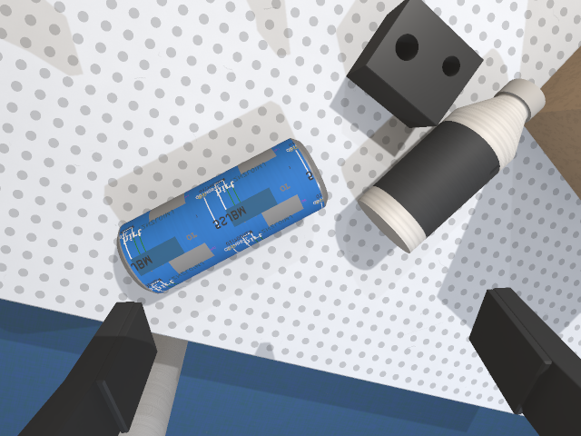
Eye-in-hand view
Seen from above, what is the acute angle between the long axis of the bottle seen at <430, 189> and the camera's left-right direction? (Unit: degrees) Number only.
43
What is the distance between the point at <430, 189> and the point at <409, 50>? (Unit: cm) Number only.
9.4
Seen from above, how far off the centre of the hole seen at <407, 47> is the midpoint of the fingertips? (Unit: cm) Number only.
14.3
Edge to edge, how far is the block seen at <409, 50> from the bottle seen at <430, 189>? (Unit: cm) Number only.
0.6
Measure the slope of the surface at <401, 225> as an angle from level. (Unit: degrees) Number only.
10
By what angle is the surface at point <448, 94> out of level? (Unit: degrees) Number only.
0
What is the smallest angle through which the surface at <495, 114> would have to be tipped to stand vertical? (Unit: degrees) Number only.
46
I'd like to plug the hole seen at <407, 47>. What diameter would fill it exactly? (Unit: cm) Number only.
1.6
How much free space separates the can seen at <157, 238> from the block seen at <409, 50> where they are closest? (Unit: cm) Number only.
6.1
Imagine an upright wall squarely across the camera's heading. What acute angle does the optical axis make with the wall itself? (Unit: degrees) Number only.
16
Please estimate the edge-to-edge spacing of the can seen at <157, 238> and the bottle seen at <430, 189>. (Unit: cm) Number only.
2.6
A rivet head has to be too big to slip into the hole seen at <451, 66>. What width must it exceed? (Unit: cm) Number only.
1.3
